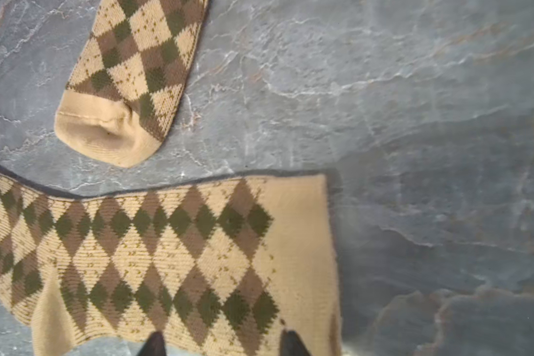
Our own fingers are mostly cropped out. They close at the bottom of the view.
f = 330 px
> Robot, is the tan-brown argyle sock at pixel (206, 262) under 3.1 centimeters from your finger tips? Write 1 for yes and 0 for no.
0
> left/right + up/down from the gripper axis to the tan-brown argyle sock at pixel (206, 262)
left 0.8 centimeters, then down 2.2 centimeters
